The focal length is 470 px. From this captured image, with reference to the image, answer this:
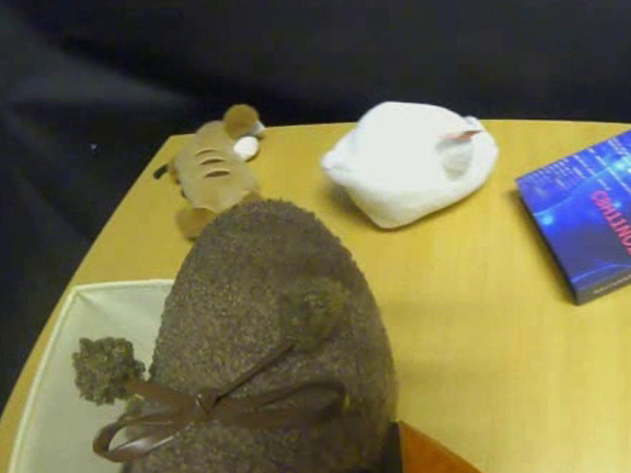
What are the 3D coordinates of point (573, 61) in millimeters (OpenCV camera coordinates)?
(368, -299, 565)

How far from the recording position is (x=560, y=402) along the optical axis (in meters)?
0.336

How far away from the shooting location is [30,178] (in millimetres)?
879

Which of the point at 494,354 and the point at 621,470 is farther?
the point at 494,354

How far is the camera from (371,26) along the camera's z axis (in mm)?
608

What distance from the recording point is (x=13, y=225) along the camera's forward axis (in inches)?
33.10

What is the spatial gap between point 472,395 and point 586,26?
0.573m

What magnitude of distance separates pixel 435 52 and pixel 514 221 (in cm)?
32.4

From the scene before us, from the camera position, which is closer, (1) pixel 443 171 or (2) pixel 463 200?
(1) pixel 443 171

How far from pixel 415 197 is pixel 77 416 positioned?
39.8 cm

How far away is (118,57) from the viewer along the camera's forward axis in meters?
0.747

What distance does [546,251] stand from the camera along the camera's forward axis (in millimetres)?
448

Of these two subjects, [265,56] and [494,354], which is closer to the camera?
[494,354]

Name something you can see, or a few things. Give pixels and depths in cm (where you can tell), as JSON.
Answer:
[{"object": "fuzzy brown slipper", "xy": [258, 366]}, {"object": "white storage box", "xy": [60, 452], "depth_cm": 29.4}]

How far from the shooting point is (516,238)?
47.2 cm

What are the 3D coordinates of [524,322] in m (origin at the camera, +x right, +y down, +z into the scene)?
(0.195, 0.094, 0.401)

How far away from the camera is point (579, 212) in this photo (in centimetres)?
41.3
